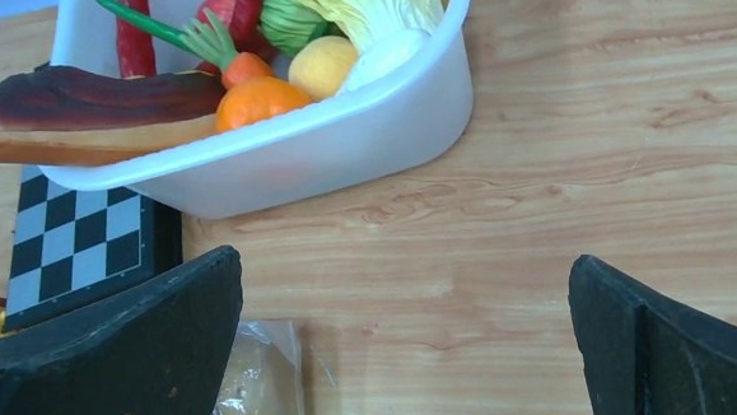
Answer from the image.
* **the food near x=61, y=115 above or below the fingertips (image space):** above
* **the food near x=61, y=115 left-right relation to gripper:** left
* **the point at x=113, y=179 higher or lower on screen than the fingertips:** higher
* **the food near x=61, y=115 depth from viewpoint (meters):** 0.358
